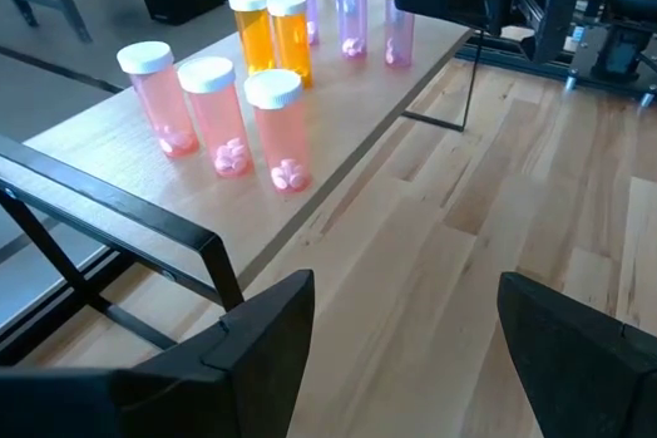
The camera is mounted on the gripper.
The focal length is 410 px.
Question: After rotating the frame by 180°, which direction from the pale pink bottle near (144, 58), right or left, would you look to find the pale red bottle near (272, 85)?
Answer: left

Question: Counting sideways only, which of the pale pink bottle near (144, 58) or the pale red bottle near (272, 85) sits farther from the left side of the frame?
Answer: the pale red bottle

